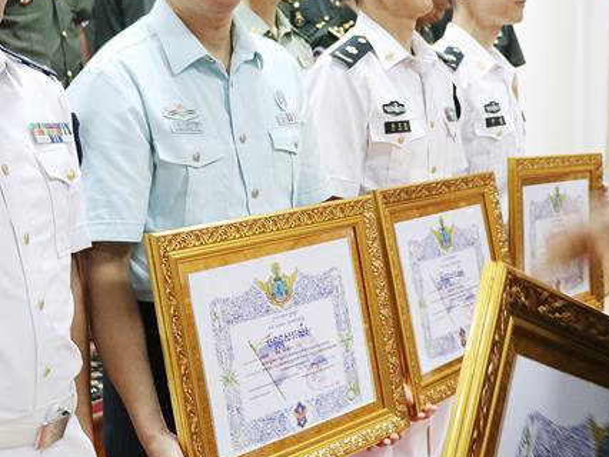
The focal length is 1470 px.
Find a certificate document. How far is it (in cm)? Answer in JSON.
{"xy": [280, 344], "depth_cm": 211.7}
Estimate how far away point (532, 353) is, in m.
1.488
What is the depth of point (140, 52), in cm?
215.6
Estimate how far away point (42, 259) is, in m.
1.925
